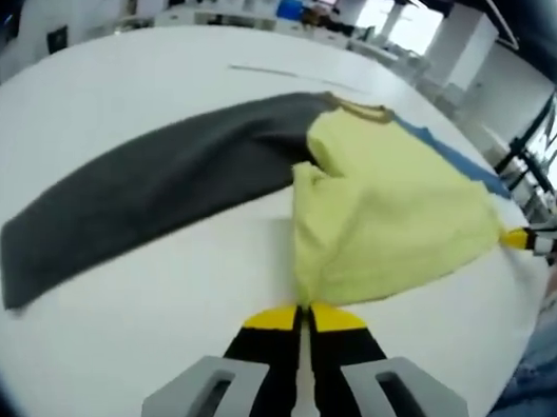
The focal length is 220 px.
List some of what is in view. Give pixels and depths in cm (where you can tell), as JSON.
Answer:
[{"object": "garment", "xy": [389, 212], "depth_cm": 17.4}, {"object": "grey sleeve", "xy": [156, 191], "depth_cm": 14.8}, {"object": "white table", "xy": [114, 313]}]

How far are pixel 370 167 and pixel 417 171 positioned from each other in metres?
0.091

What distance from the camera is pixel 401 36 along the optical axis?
131.80 inches

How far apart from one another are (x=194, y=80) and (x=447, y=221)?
1.254 feet

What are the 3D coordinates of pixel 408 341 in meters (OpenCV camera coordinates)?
(0.087, 0.093, 0.115)

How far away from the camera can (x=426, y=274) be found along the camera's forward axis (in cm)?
15.0

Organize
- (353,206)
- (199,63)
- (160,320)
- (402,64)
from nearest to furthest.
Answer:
1. (160,320)
2. (353,206)
3. (199,63)
4. (402,64)

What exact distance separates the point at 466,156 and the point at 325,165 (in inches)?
18.90

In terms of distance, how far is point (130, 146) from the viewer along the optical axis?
169 millimetres

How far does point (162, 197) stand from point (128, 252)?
4.8cm

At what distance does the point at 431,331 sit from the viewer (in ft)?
0.398

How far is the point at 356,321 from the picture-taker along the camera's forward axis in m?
0.087

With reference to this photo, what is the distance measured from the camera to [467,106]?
2.930 metres

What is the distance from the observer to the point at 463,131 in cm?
319.4

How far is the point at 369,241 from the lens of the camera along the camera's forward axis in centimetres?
14.9

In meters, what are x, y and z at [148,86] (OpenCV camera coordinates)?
(-0.191, -0.172, 0.246)

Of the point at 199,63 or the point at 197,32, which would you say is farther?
the point at 197,32

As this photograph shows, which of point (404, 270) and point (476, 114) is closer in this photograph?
point (404, 270)
